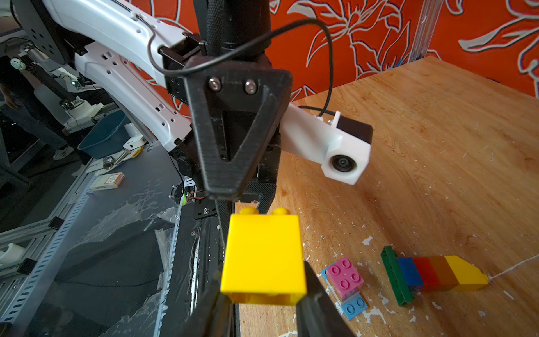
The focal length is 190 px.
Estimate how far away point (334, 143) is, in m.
0.17
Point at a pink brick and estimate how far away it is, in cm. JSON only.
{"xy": [345, 279], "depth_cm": 23.3}
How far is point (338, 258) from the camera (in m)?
0.31
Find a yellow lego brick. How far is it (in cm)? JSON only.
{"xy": [262, 268], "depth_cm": 7.5}
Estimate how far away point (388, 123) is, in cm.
49.1
